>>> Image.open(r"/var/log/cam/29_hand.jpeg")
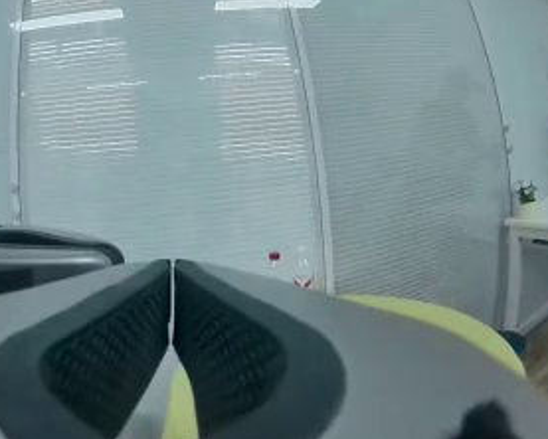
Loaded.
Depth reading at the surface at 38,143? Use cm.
81.6 centimetres
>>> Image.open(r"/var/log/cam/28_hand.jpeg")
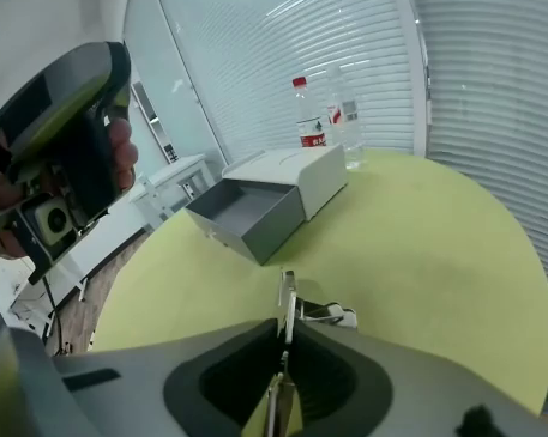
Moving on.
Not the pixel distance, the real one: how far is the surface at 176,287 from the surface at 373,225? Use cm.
33.2 centimetres
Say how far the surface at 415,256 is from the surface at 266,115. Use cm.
78.5 centimetres
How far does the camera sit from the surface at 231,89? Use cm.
78.2 centimetres
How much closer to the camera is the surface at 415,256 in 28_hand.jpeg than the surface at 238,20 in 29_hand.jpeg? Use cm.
79.1 centimetres
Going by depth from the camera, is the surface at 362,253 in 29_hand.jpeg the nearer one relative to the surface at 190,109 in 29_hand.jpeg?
no
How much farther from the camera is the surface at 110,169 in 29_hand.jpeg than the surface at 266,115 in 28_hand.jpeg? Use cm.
17.1 centimetres
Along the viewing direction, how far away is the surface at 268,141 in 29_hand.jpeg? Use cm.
108.4 centimetres
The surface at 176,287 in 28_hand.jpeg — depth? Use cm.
27.5 centimetres
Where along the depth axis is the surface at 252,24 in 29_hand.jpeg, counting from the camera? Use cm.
99.1 centimetres
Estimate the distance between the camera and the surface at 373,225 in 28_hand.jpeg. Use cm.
24.6 centimetres
